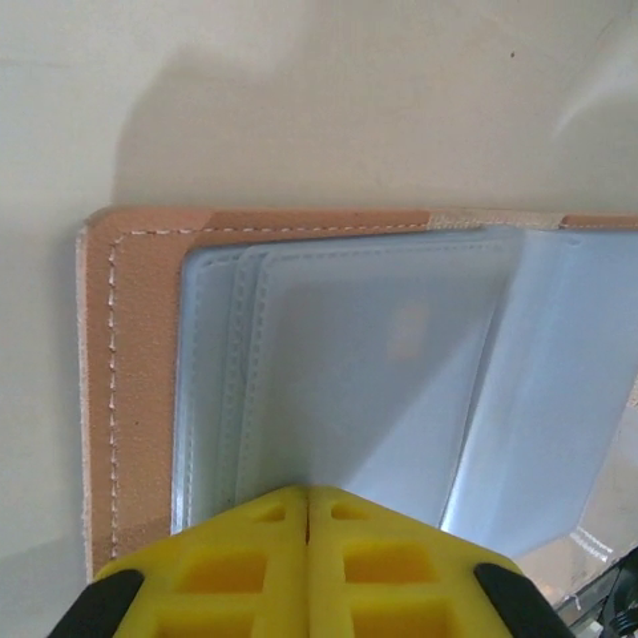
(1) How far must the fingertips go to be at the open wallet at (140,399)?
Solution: 4.0 cm
